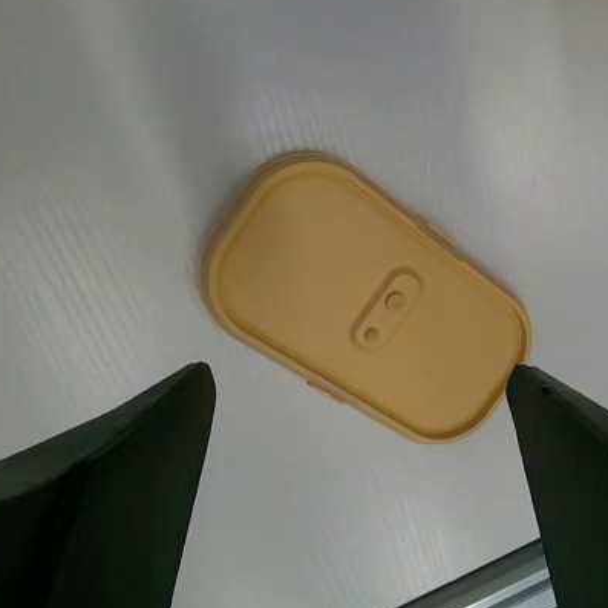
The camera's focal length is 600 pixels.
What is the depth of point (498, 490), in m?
0.373
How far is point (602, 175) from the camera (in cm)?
33.4
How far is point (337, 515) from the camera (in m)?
0.342
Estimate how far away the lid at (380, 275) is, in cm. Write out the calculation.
Physical span ~ 10.1 cm
Opposite edges: (311, 384), (419, 217)
Apparent span = sqrt((419 - 311)**2 + (384 - 217)**2) = 199 px
Distance = focal length * physical span / apparent span = 600 * 10.1 / 199 = 30.5 cm
